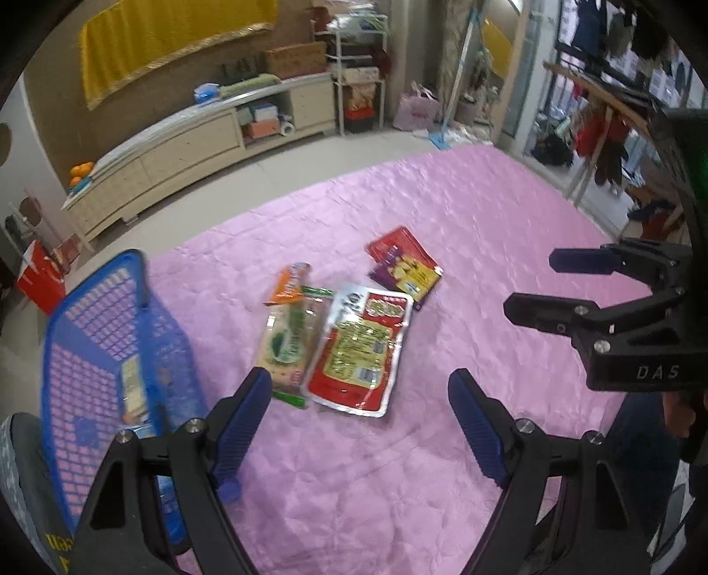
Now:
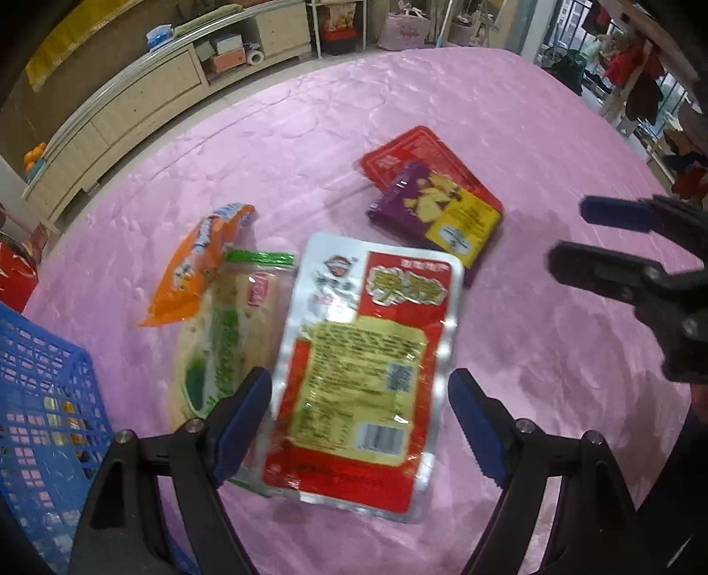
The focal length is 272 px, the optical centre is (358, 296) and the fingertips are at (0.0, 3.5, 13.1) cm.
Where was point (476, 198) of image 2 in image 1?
[426, 267]
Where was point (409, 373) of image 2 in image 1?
[383, 345]
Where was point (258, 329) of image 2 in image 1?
[313, 322]
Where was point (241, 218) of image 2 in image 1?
[305, 270]
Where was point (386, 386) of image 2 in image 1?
[372, 350]
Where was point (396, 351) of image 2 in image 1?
[378, 335]
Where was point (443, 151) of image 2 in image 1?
[412, 241]
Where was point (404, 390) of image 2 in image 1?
[380, 353]
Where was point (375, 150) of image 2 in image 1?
[377, 240]
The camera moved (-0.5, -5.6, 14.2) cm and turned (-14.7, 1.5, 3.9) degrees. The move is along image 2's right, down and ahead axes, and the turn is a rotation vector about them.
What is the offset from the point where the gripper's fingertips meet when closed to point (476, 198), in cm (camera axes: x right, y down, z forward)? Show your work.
In image 1: (426, 267)
Lens distortion: too large to triangulate
Depth by eye ≈ 14.2 cm
Right of the camera ≈ 7.0 cm
Down from the camera ≈ -5.8 cm
From the fingertips = (right, down, depth) - fingertips = (7.0, -5.8, 14.2) - (0.0, 3.5, 13.1) = (7.0, -9.3, 1.1) cm
Between the fingers? no
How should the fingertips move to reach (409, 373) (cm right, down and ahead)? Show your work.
In image 1: (383, 345)
Lens distortion: small
Corrected for the turn = (383, 345) rotated by (14.7, -1.5, -3.9) degrees = (376, 273)
Disparity in y = 273 - 373 = -100 px
Pixels from centre = 273 - 296 = -23 px
Depth = (focal length * move down - pixels from centre * move ahead) / disparity = (272 * (-5.6) - (-23) * 14.2) / (-100) = (-1523.2 - (-326.6)) / (-100) = -1196.6 / (-100) = 12.0 cm
Right of the camera ≈ 2.4 cm
Down from the camera ≈ 3.5 cm
From the fingertips = (right, down, depth) - fingertips = (2.4, 3.5, 12.0) - (0.0, 3.5, 13.1) = (2.4, 0.0, -1.1) cm
Between the fingers? maybe
